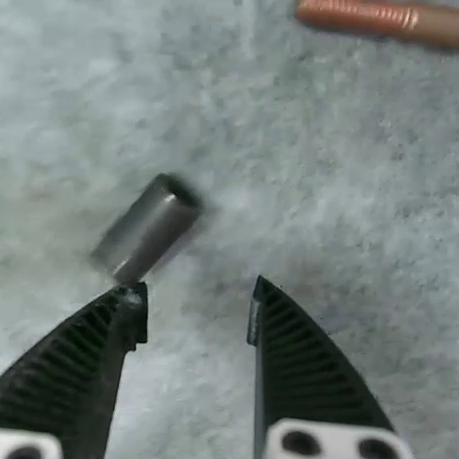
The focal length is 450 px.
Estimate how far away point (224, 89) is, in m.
0.13
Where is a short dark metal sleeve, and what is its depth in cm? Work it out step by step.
Pixel: (147, 228)
Endpoints: (111, 274), (189, 187)
Span in the image = √((189 - 111)² + (274 - 187)²) = 117 px
Real span ≈ 4.1 cm
Distance from the camera = focal length · real span / span in the image = 450 · 4.1 / 117 = 15.8 cm
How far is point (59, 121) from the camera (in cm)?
13.3
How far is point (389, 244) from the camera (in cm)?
15.9
